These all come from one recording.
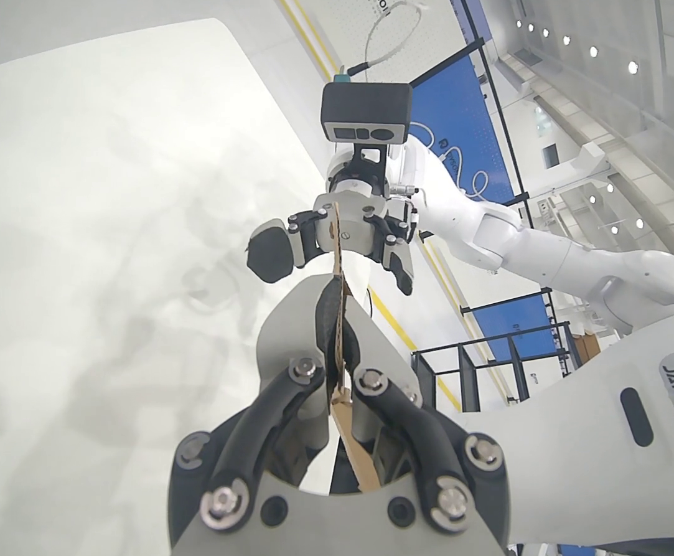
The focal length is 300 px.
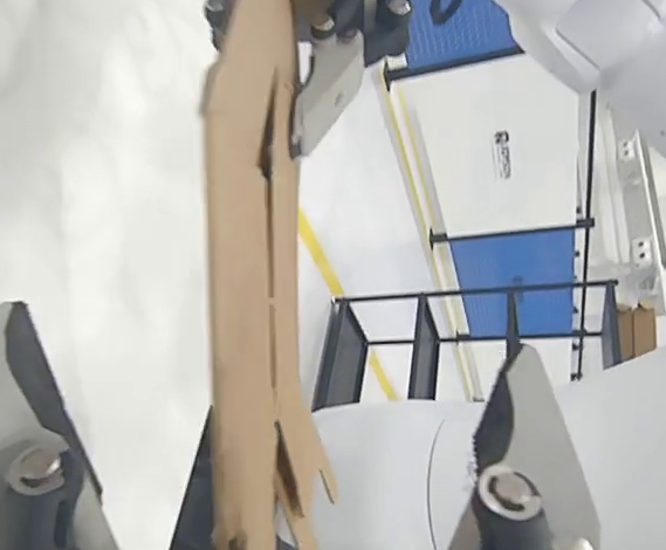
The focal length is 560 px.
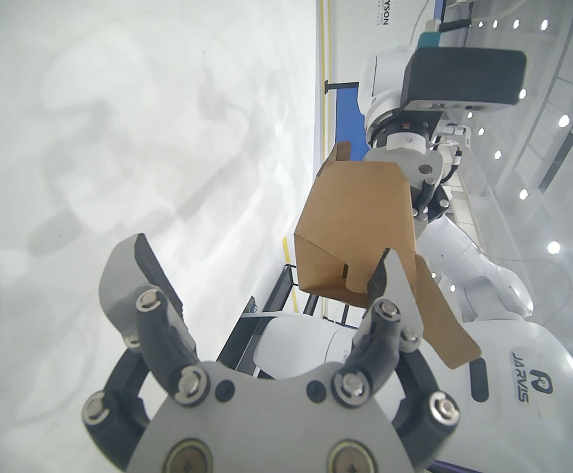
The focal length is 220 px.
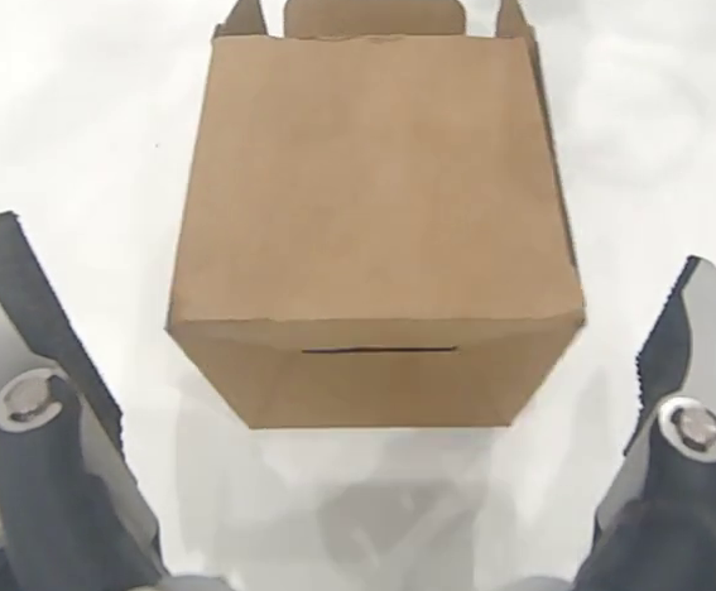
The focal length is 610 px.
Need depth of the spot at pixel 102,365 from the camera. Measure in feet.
Roughly 0.6ft.

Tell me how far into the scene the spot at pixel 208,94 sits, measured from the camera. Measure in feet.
Roughly 0.5ft.

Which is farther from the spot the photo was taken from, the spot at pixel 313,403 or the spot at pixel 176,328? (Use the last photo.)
The spot at pixel 313,403.

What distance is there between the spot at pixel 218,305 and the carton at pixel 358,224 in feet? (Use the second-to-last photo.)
Roughly 0.8ft.

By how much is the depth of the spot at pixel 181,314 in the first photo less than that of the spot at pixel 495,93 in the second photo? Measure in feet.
10.4ft.

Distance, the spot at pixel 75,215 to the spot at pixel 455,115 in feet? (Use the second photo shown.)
Roughly 11.6ft.

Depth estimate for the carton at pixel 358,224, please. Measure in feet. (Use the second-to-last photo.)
Roughly 0.5ft.

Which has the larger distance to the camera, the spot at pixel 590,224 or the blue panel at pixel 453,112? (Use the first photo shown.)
The spot at pixel 590,224.

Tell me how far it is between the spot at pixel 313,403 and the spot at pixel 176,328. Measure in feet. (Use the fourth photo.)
Roughly 0.2ft.

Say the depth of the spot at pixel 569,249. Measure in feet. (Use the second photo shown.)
Roughly 13.1ft.

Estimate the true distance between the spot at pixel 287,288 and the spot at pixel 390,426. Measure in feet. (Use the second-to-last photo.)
Roughly 7.9ft.

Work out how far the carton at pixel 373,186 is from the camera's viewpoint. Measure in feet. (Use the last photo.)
Roughly 0.4ft.

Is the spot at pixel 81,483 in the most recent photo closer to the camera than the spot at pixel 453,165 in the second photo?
Yes.

